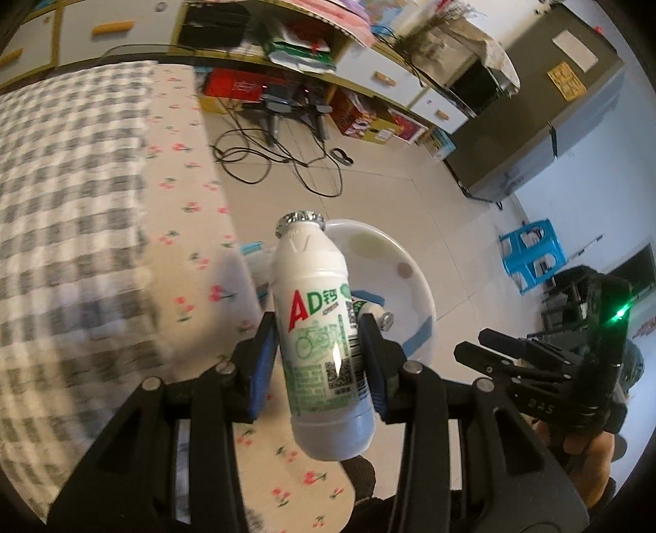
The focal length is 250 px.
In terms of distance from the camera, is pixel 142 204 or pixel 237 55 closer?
pixel 142 204

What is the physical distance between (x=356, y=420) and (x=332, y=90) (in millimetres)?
1041

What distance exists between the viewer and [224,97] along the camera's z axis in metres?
0.701

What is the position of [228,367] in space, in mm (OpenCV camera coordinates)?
(-29, 36, 73)

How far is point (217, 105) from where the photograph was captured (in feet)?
2.215

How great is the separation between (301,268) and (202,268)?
0.331ft

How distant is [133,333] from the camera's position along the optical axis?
12.0 cm

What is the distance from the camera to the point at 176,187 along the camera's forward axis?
0.183 meters

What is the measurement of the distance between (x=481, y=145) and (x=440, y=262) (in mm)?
1013

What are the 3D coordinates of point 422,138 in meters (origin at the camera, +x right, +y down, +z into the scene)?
(0.644, -0.728, 1.330)

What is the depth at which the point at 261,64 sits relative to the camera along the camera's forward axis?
2.166 ft

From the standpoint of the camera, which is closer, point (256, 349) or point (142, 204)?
point (256, 349)

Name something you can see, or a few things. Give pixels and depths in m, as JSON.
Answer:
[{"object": "milk bottle", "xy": [320, 328], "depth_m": 0.094}]

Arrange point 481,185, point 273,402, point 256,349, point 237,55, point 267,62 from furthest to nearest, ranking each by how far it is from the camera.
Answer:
point 481,185
point 267,62
point 237,55
point 273,402
point 256,349

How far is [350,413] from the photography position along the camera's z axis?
8.3cm

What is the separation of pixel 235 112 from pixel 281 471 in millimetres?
892

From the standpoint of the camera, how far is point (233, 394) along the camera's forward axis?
0.066 metres

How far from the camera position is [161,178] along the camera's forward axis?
0.586ft
